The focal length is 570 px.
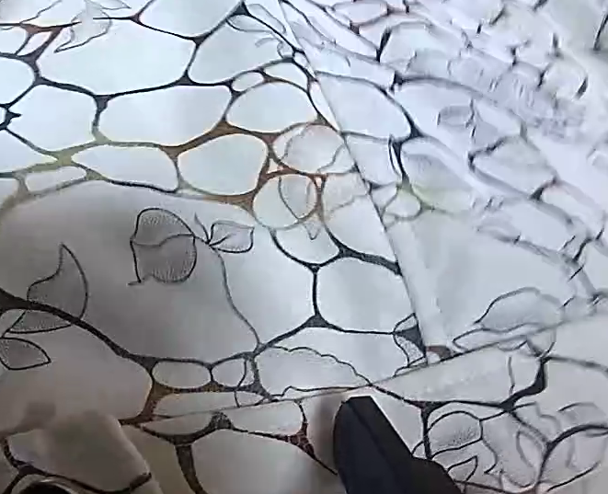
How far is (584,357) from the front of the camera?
12.6 cm

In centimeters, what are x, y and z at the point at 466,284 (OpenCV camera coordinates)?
(3.9, 0.9, 13.1)

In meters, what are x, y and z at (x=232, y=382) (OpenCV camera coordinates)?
(-0.014, 0.028, 0.115)

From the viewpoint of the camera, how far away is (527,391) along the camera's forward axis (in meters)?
0.122

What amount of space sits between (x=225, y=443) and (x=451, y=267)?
0.217 feet

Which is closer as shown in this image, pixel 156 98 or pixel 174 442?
pixel 174 442

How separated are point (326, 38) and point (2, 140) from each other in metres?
0.112

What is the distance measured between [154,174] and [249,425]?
0.064m

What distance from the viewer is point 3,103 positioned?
13.2 cm

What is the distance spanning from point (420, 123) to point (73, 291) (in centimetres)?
10.7

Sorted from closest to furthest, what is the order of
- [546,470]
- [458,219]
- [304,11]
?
[546,470], [458,219], [304,11]

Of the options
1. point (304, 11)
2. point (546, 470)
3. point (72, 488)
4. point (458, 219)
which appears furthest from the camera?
point (304, 11)

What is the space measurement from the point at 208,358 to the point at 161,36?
0.318ft

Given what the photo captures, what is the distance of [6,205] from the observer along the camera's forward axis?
11.9 centimetres

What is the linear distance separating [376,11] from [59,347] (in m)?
0.168

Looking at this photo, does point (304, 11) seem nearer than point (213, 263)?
No

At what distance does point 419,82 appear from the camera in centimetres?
17.6

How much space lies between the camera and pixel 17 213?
119 mm

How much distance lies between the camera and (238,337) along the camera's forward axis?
0.120 m

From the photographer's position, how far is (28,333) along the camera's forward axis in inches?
4.31

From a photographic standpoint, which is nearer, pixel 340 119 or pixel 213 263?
pixel 213 263

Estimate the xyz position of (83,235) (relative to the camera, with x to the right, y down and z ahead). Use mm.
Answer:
(-49, -3, 120)

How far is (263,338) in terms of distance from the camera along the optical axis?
12.0 centimetres
